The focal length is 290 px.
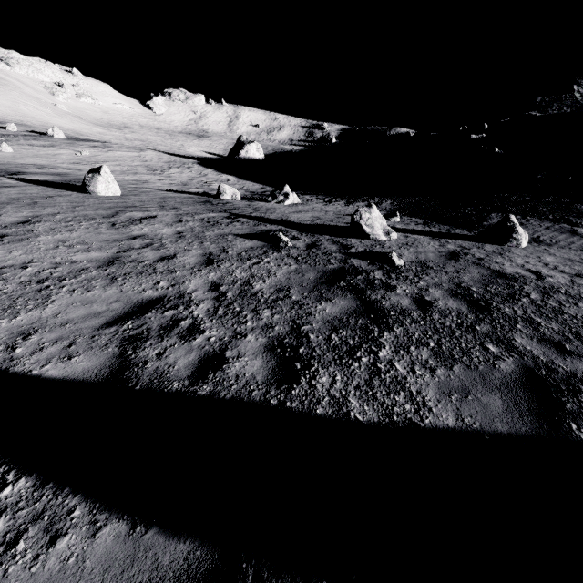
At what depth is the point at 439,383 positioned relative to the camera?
3.74m

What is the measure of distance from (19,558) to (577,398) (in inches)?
219

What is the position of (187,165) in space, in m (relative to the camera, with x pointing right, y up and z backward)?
(-11.87, 14.36, -33.19)

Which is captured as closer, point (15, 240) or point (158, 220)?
point (15, 240)

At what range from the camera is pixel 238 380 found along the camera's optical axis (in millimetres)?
3635

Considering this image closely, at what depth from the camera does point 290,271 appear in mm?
6879

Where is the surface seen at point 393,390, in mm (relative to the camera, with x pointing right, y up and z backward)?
(1251, -1217, -3590)

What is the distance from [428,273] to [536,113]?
44661 millimetres

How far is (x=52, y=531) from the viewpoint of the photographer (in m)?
2.18

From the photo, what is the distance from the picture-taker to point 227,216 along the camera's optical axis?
11.7 metres

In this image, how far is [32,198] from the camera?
10898 millimetres

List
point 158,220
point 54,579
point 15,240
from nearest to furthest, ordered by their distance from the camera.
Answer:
point 54,579
point 15,240
point 158,220

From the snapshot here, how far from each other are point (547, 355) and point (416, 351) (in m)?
1.88

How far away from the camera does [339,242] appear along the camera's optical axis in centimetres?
937

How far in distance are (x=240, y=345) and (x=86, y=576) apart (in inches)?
104

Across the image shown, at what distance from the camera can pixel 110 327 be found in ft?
14.5

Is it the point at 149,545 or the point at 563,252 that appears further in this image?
the point at 563,252

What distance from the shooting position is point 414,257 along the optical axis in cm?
827

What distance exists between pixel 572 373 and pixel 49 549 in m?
5.85

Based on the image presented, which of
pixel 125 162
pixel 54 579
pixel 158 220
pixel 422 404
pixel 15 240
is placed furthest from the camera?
pixel 125 162

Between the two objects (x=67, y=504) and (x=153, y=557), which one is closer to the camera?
(x=153, y=557)

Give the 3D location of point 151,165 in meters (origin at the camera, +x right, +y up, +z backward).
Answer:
(-14.39, 12.98, -30.00)

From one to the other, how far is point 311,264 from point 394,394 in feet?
14.1
